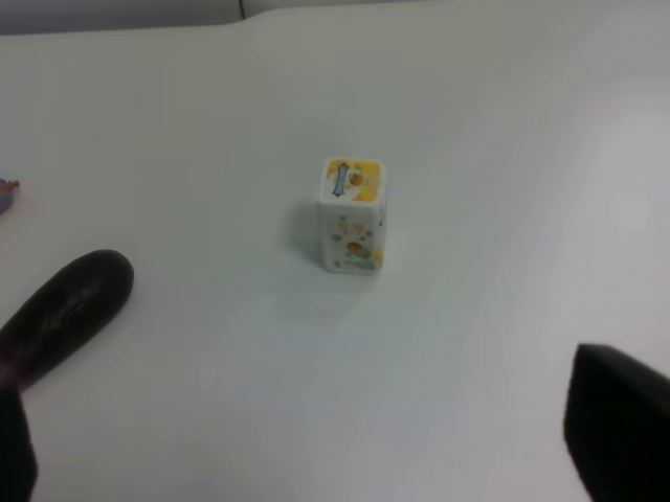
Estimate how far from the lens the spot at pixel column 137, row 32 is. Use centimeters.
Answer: 60.1
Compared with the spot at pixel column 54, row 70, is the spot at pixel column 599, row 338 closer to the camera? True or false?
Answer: true
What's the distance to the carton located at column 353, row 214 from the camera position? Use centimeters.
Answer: 38.3
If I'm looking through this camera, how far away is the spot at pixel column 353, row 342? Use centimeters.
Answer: 41.4
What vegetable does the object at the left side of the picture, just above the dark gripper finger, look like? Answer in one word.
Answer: Eggplant
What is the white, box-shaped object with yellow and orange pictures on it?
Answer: A small carton
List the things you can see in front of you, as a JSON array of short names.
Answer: ["white table", "small carton", "dark purple eggplant", "partly visible reddish and bluish object", "dark gripper fingers"]
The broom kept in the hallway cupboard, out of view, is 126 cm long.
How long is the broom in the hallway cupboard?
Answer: 126 cm
